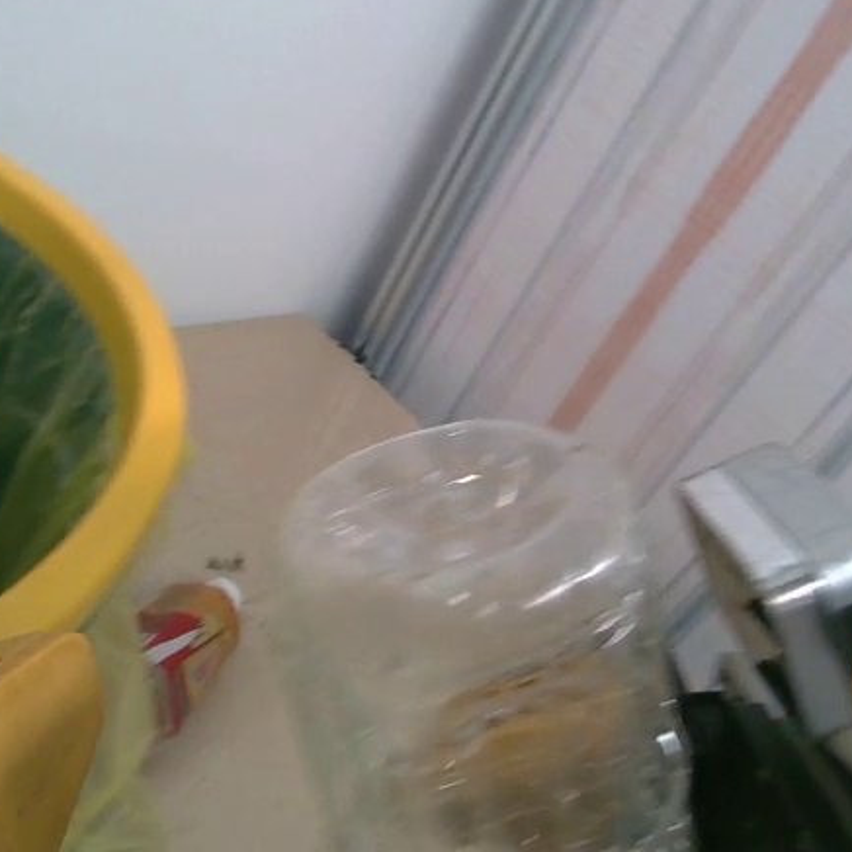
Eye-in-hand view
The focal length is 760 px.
Is the orange-brown bottle at pixel (190, 626) left or right of the gripper, and by how much, in cm? No need to be exact. Answer: For the orange-brown bottle at pixel (190, 626): 16 cm left.
tcp to the orange-brown bottle at pixel (190, 626) along the approach axis, how far
Give it in cm. No need to be exact. Answer: 26 cm or so.
